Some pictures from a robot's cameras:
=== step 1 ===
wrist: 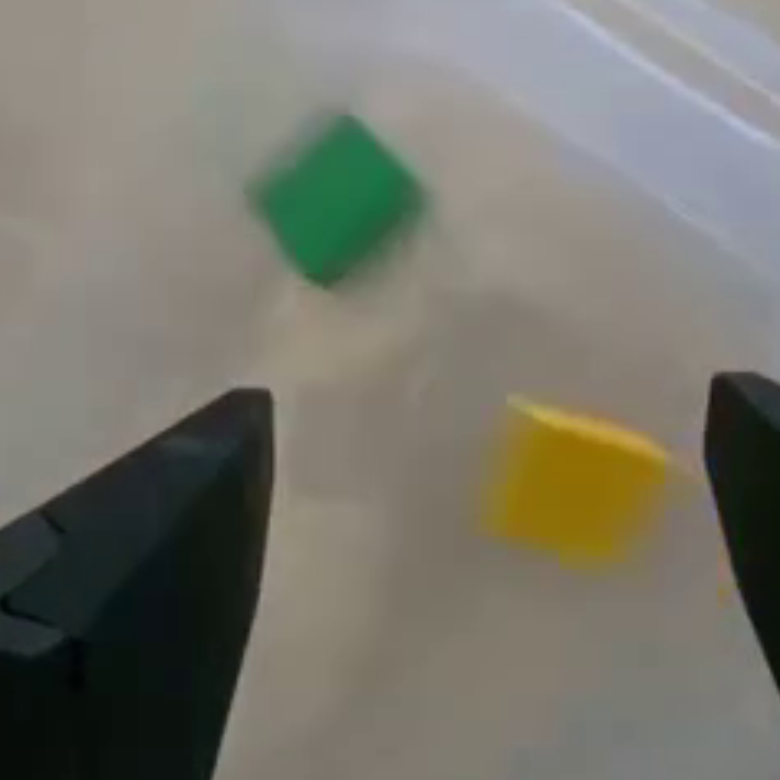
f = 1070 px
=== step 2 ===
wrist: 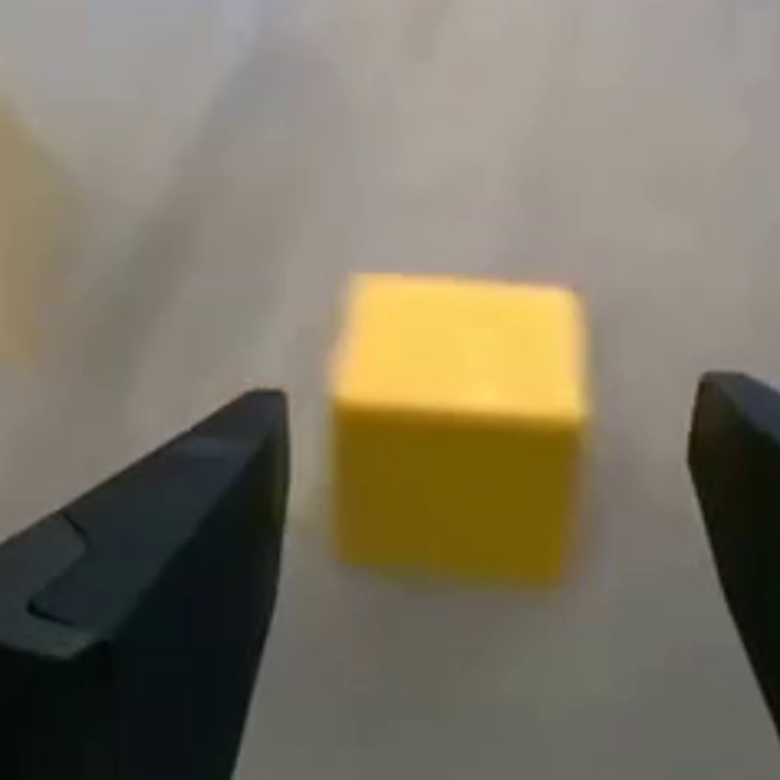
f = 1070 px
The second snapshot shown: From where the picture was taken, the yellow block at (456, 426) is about 0.121 meters away.
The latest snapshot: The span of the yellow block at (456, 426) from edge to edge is 0.029 meters.
